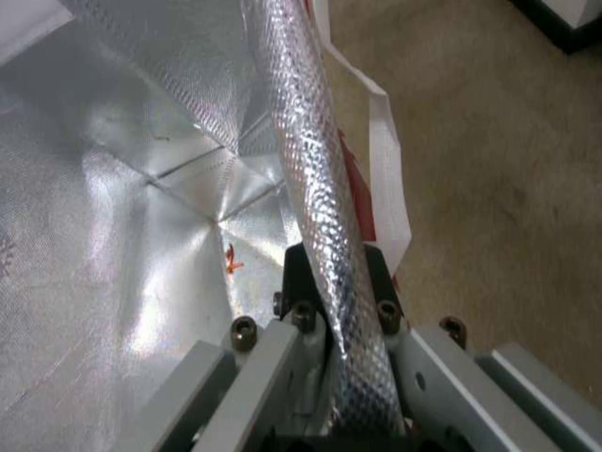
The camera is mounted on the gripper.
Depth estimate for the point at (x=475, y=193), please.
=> Approx. 0.742 m.
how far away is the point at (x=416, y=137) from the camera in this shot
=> Approx. 0.850 m.
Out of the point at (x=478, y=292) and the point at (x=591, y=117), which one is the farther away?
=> The point at (x=591, y=117).
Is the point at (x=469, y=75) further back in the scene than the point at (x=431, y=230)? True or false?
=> True.
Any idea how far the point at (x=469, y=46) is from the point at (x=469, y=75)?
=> Approx. 0.099 m.
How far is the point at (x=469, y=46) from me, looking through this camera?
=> Approx. 0.938 m.
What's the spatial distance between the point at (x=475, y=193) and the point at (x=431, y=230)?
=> Approx. 0.135 m.
